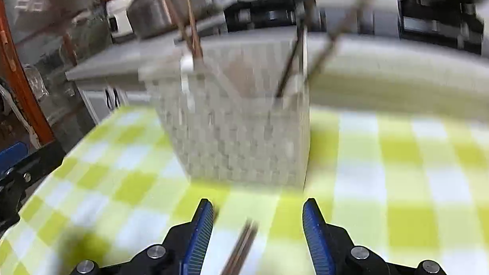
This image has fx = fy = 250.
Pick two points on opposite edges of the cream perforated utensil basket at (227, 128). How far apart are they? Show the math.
Physical size ≈ 15.1 cm
Opposite edges: (223, 43), (227, 180)
Size in the image = √((227 − 223)² + (180 − 43)²) = 137 px
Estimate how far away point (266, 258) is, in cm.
20.3
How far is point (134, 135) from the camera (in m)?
0.420
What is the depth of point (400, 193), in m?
0.228
